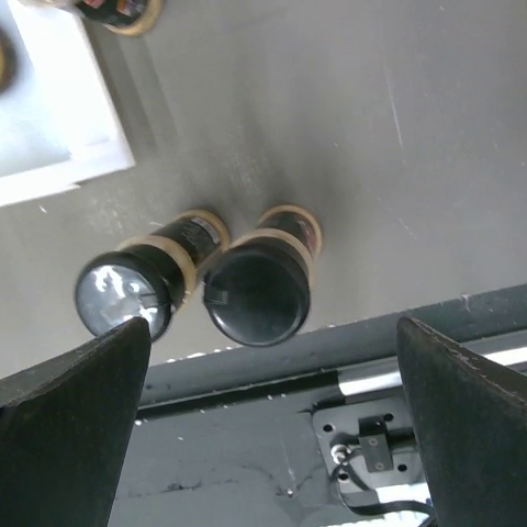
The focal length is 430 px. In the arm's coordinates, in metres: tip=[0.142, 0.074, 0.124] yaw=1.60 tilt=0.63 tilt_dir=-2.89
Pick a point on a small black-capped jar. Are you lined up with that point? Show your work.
Small black-capped jar: pixel (145, 279)
Spot straight below the gripper: (276, 315)
Error right in the image ≈ -0.050 m
Error up in the image ≈ 0.011 m
Image right, in the arm's axes = (cos(yaw), sin(yaw)) = (cos(1.60), sin(1.60)) = (-0.029, 1.000)
Image up, in the arm's axes = (-sin(yaw), cos(yaw)) = (-1.000, -0.029)
Move = error right × image right + error up × image up = -0.050 × (-0.029, 1.000) + 0.011 × (-1.000, -0.029) = (-0.010, -0.050) m
Goal = tip + move = (0.142, 0.074) + (-0.010, -0.050) = (0.132, 0.024) m
Distance to move = √((-0.010)² + (-0.050)²) = 0.051 m
Lined up (within 0.02 m)? 0.051 ≥ 0.02, so no
